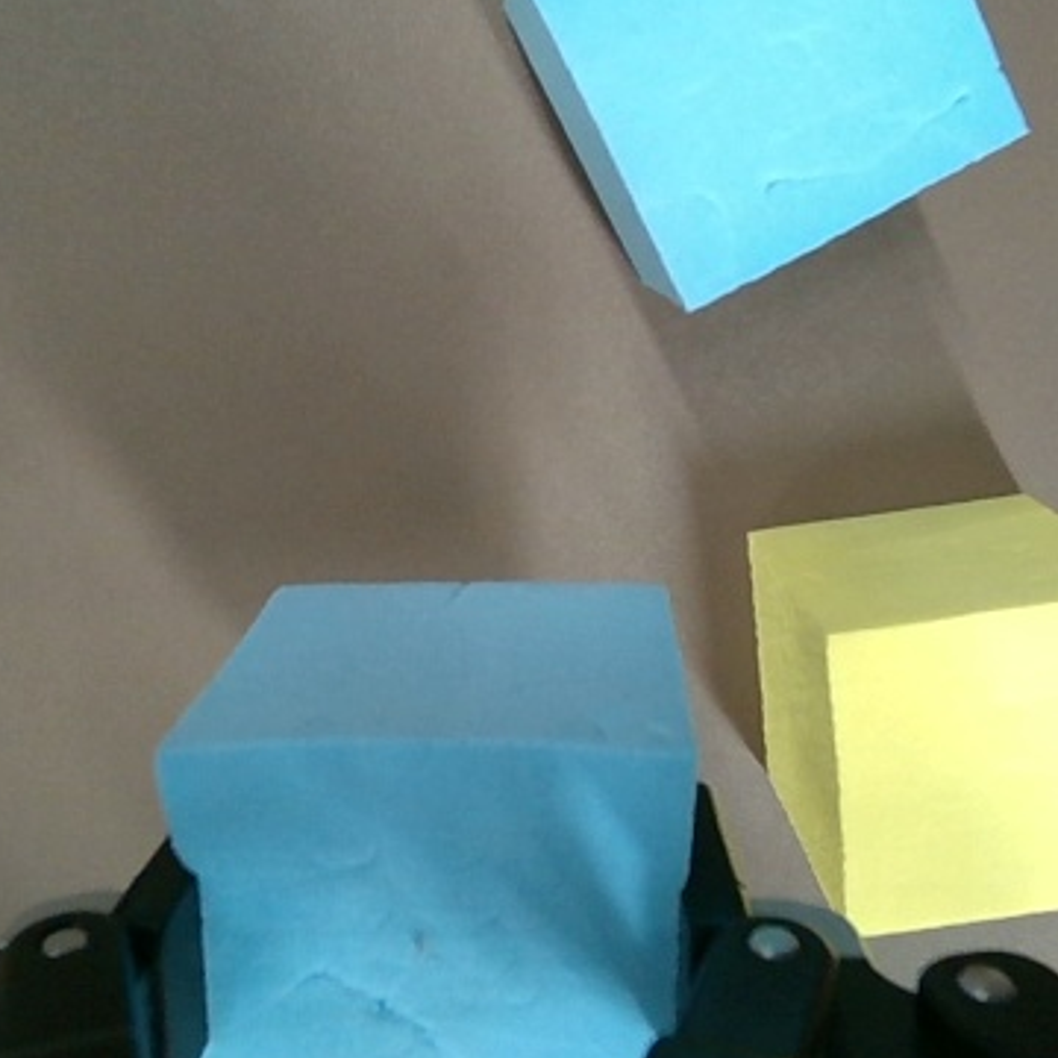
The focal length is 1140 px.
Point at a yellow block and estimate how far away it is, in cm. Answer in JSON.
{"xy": [971, 668], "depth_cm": 19.3}
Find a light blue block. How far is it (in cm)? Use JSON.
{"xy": [756, 39], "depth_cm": 17.1}
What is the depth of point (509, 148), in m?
0.230
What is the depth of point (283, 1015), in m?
0.132
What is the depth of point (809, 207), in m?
0.177
